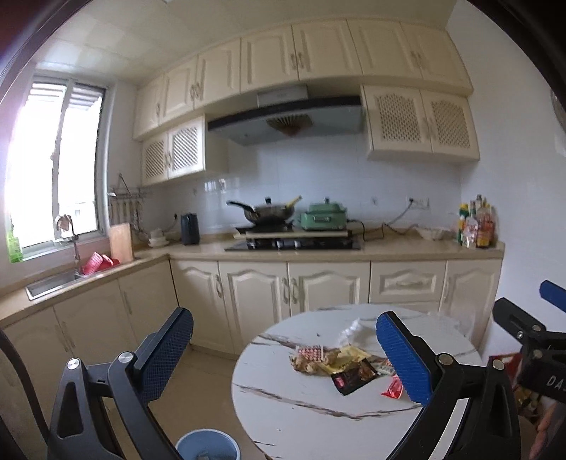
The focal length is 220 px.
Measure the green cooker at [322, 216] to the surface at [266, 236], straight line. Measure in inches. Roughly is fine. 13 inches
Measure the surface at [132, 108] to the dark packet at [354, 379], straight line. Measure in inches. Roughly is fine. 94 inches
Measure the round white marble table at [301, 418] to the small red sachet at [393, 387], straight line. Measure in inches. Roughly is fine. 5 inches
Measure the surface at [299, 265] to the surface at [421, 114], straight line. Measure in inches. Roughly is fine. 47 inches
